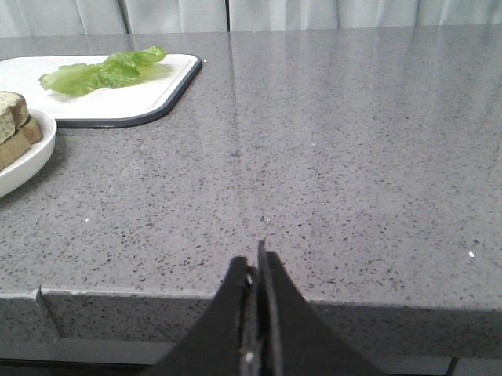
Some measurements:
Distance from the claw tips to the thick bread slice at (30, 129) is estimated at 30.0cm.
Centering the claw on the lettuce means moving it 19.9cm to the left and 2.1cm up.
The range from the camera to the lettuce is 43.6cm.
